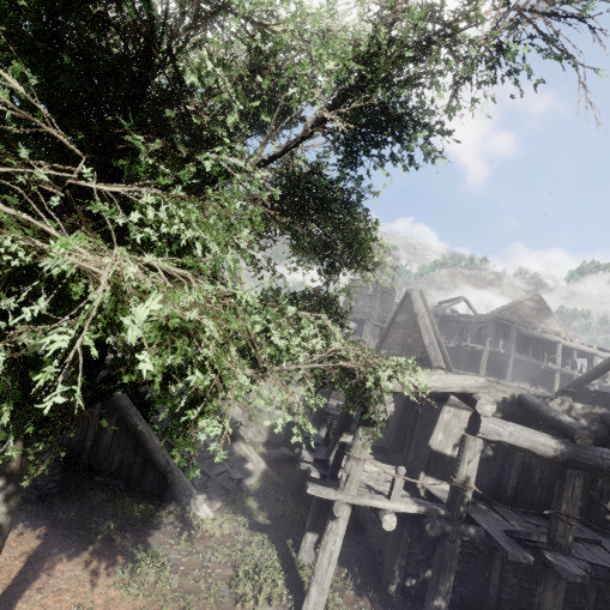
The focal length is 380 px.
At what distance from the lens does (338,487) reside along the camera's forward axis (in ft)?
28.7

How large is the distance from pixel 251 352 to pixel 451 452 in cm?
734

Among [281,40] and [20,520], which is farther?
[20,520]

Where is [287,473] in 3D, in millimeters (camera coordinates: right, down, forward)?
(-843, 7412, 17240)

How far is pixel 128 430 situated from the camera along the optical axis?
13483 mm

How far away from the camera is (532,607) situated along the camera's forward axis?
10476 millimetres

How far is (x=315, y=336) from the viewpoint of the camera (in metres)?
7.50

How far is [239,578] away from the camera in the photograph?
9.52m

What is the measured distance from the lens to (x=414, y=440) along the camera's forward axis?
11010 mm

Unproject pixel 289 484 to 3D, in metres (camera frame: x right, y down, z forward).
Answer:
(-0.69, 7.33, 16.05)

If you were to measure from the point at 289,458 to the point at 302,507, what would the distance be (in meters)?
5.55

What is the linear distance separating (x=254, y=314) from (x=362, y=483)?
6.20 metres

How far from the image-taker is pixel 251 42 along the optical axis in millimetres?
2957

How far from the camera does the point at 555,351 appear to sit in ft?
106

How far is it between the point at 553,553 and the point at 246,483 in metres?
10.1

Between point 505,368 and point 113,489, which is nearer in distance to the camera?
point 113,489

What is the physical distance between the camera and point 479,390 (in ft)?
30.2

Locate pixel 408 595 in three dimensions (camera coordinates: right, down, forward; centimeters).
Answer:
(261, 742, 1036)

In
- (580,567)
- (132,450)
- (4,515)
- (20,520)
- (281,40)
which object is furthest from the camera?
(132,450)

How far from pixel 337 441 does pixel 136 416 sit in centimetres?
727

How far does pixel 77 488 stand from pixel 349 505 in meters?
8.99

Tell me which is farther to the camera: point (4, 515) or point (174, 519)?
point (174, 519)

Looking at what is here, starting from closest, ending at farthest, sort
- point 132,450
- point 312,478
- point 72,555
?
1. point 72,555
2. point 132,450
3. point 312,478
